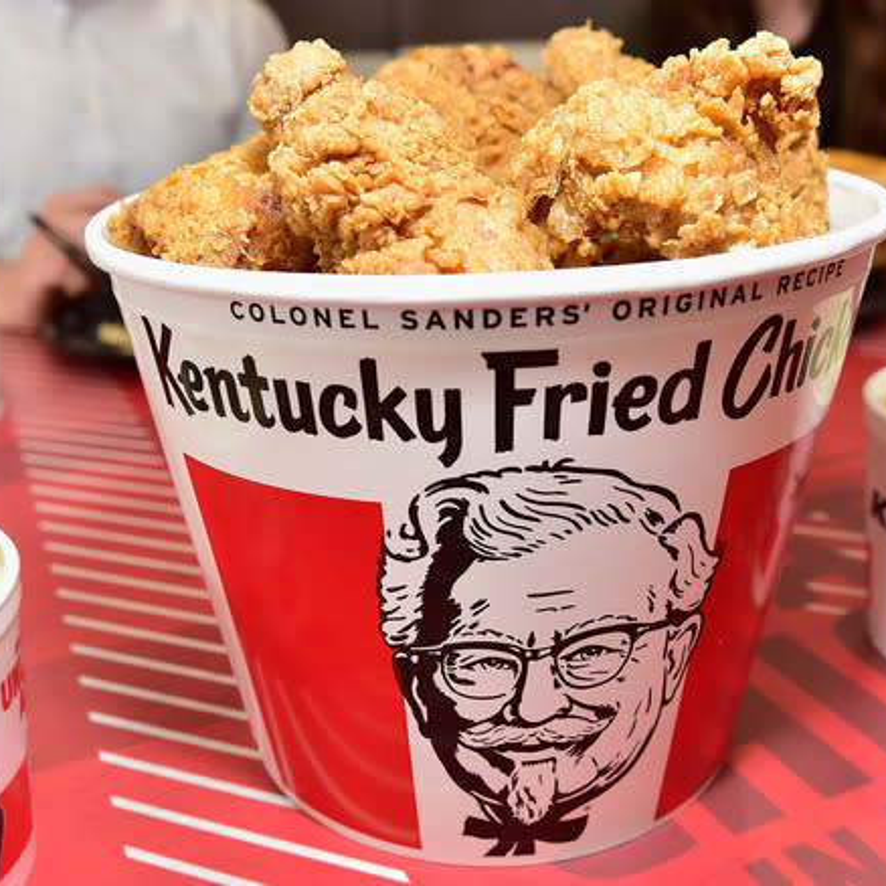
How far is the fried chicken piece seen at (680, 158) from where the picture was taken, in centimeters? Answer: It's about 28.5cm away.
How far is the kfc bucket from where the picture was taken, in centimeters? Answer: It's about 28.9cm away.
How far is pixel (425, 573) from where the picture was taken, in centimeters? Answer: It's about 29.9cm away.
